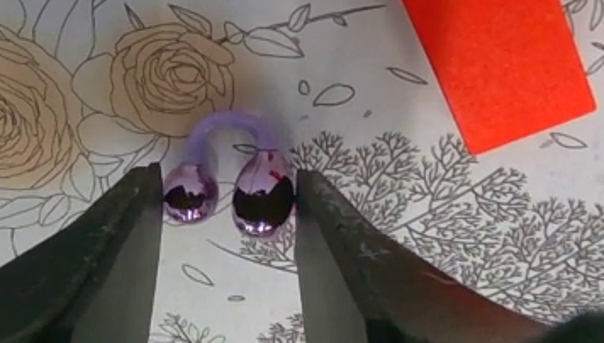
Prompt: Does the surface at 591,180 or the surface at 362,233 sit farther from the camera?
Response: The surface at 591,180 is the more distant one.

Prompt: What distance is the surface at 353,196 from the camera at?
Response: 163 mm.

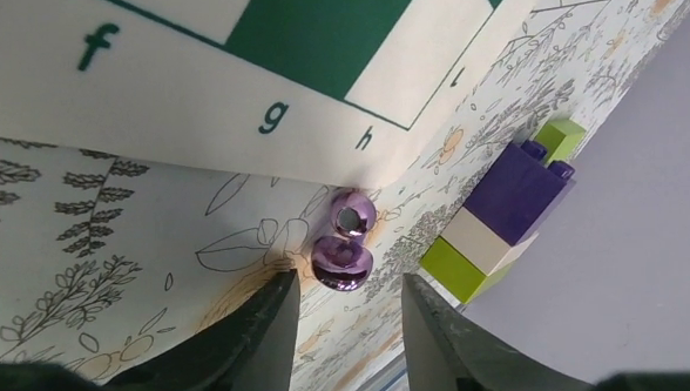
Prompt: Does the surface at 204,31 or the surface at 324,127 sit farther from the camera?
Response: The surface at 324,127 is the more distant one.

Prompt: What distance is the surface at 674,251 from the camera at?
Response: 443 mm.

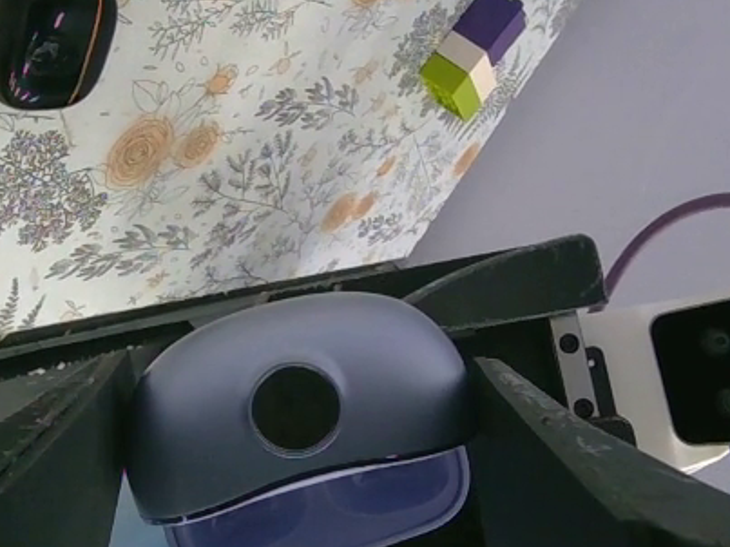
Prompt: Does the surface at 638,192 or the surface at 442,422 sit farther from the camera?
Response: The surface at 638,192 is the more distant one.

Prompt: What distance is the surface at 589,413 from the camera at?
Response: 245 mm.

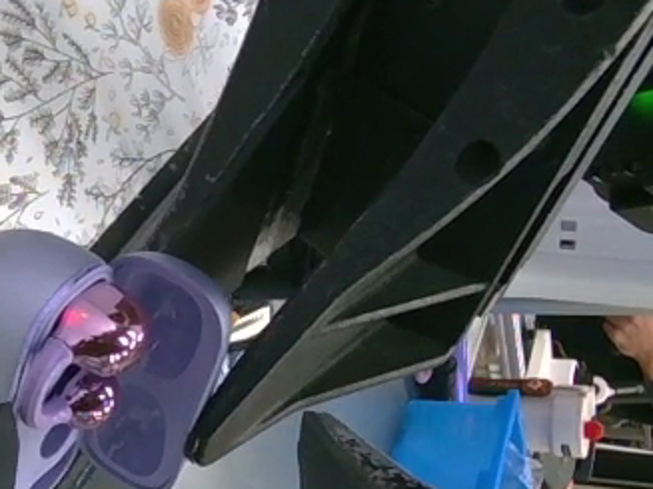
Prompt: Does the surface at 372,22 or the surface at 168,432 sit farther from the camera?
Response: The surface at 372,22 is the more distant one.

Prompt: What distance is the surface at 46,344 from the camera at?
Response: 137 mm.

